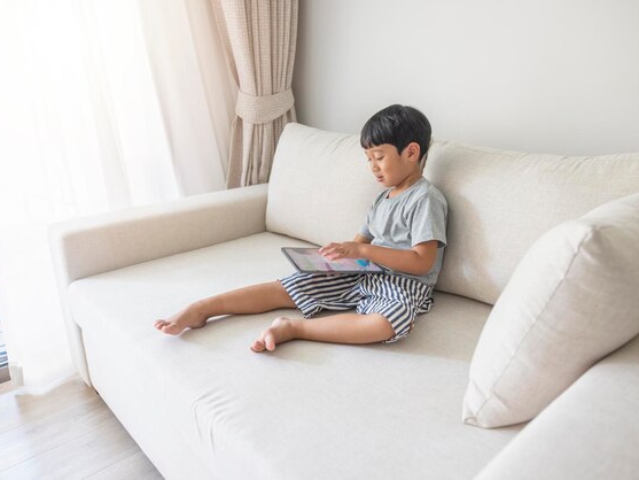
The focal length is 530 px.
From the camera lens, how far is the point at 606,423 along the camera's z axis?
0.66m

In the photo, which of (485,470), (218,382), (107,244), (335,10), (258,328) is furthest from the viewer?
(335,10)

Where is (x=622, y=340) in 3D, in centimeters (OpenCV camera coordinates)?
(46, 15, 81)

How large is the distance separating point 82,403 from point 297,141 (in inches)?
47.9

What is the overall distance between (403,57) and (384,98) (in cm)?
17

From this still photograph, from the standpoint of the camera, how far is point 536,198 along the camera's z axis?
1287 millimetres

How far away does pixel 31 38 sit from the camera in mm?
1869

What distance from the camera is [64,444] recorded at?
5.41 feet

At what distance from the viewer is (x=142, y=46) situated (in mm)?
2164

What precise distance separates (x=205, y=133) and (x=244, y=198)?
0.45 metres

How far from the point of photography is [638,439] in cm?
63

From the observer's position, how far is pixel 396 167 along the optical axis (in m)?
1.48

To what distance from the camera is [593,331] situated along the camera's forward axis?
76 centimetres

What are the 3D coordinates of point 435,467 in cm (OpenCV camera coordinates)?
(18, 36, 85)

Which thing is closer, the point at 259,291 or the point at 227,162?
the point at 259,291

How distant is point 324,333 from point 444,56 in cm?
110

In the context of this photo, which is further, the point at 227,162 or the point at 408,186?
the point at 227,162

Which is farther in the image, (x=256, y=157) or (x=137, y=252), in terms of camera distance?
(x=256, y=157)

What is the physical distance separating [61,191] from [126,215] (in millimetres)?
322

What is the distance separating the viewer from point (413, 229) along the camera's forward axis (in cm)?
141

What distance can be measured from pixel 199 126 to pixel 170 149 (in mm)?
167

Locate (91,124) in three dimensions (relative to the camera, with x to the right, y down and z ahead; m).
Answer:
(-0.87, -0.44, 2.06)

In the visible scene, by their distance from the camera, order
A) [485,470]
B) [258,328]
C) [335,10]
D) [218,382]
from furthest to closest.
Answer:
[335,10] → [258,328] → [218,382] → [485,470]
